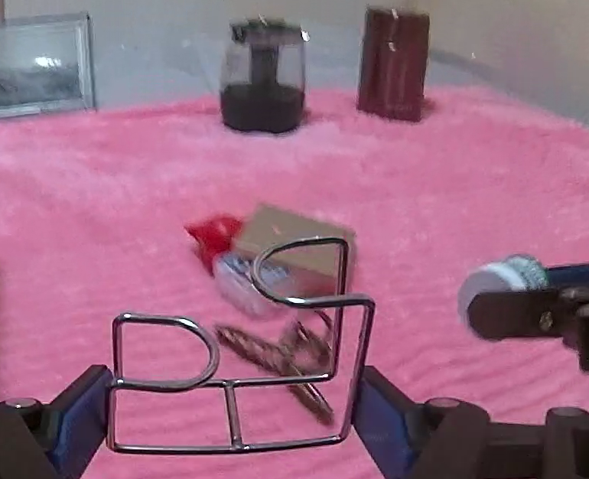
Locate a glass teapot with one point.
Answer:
(261, 89)

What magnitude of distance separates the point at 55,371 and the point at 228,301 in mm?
143

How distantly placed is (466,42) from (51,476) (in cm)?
169.5

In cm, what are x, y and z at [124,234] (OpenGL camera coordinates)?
(-15.4, 0.5, -50.2)

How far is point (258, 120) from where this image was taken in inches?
31.00

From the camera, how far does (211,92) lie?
1010 millimetres

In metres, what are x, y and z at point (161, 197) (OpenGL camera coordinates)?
(-0.135, 0.044, -0.570)

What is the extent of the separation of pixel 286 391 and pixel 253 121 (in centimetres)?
51.1

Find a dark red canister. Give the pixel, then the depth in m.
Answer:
(393, 74), 0.885 m

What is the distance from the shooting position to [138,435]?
0.995ft

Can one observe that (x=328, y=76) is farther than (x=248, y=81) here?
Yes

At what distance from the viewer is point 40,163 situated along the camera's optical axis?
0.609 m

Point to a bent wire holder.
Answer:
[232, 415]

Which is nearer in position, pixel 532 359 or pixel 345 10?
pixel 532 359

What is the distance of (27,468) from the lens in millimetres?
74

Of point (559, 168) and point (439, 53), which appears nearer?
point (559, 168)

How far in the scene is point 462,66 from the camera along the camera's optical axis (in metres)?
1.581

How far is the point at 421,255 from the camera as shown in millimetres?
515

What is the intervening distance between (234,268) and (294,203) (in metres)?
0.165

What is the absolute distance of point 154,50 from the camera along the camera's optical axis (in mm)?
1350
